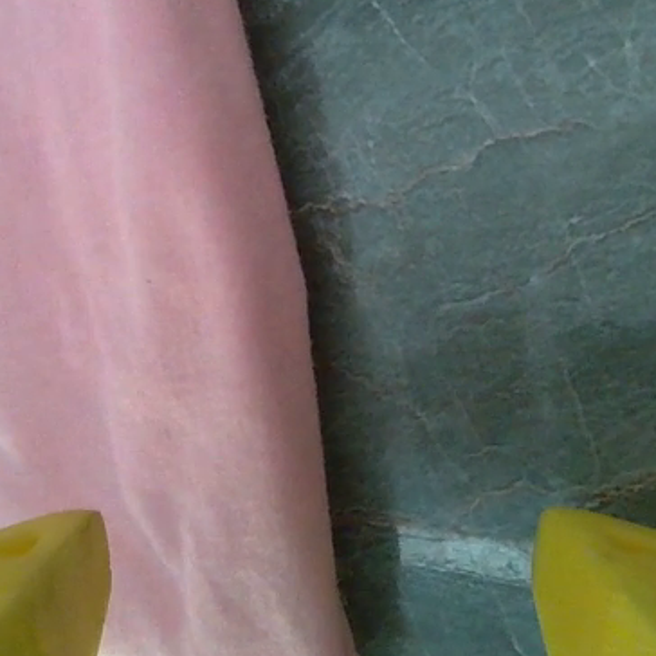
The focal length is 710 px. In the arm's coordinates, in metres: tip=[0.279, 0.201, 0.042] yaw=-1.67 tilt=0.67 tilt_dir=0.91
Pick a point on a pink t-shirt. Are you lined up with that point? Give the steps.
Pink t-shirt: pixel (4, 265)
Going straight down, the gripper lands at: (410, 476)
Gap right in the image: about -0.092 m
Gap up in the image: about 0.030 m
Image right, in the arm's axes = (cos(yaw), sin(yaw)) = (cos(-1.67), sin(-1.67)) = (-0.099, -0.995)
Image up, in the arm's axes = (-sin(yaw), cos(yaw)) = (0.995, -0.099)
Move = gap right * image right + gap up * image up = -0.092 * (-0.099, -0.995) + 0.030 * (0.995, -0.099) = (0.039, 0.089) m
Target = tip + move = (0.279, 0.201) + (0.039, 0.089) = (0.318, 0.290) m
Distance to move = sqrt(0.039^2 + 0.089^2) = 0.097 m
Lined up (within 0.02 m)? 0.097 >= 0.02, so no
